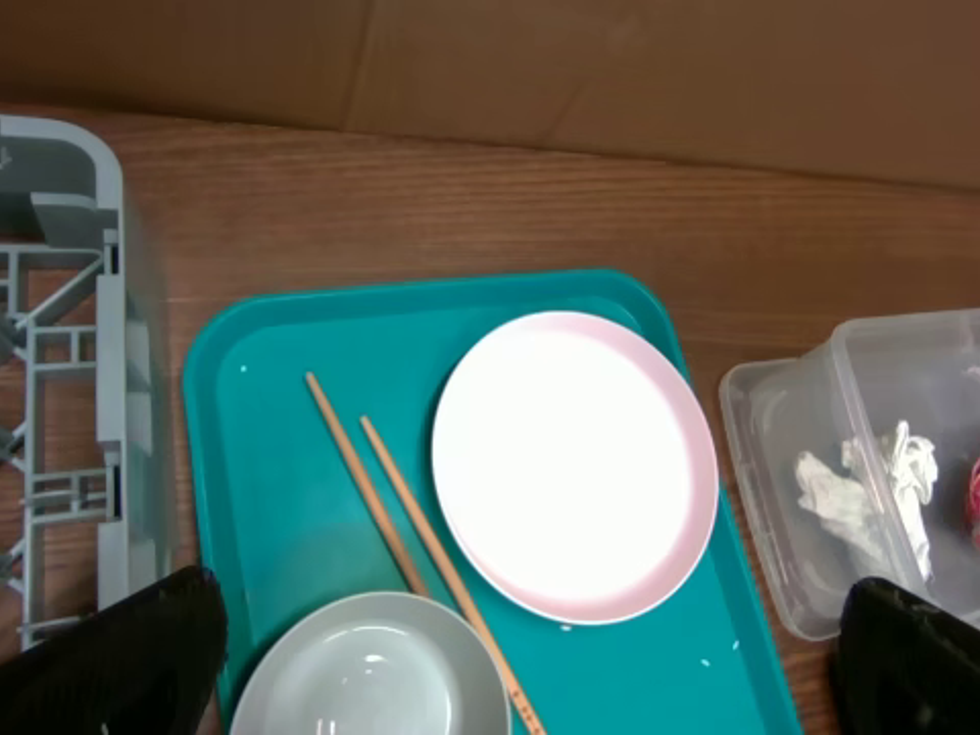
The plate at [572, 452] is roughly 0.184 metres across.
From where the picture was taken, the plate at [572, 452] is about 0.410 metres away.
